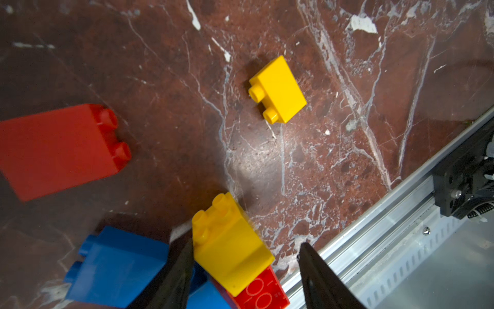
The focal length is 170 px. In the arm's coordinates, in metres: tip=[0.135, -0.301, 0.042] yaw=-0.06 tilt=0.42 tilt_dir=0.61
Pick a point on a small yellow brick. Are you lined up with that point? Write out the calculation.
Small yellow brick: pixel (275, 89)
Where the gripper would land: (242, 249)
Offset right in the picture ~ 0.025 m
Offset up in the picture ~ 0.082 m
Picture right, in the arm's axes = (cos(yaw), sin(yaw)) = (cos(-0.06), sin(-0.06)) = (0.998, -0.060)
Picture up, in the arm's axes = (-sin(yaw), cos(yaw)) = (0.060, 0.998)
Move = offset right * picture right + offset up * picture up = 0.025 * (0.998, -0.060) + 0.082 * (0.060, 0.998) = (0.030, 0.080) m
Target = tip + move = (0.135, -0.301) + (0.030, 0.080) = (0.165, -0.221) m
Length of the move = sqrt(0.030**2 + 0.080**2) = 0.085 m
Lined up (within 0.02 m)? 0.085 >= 0.02, so no
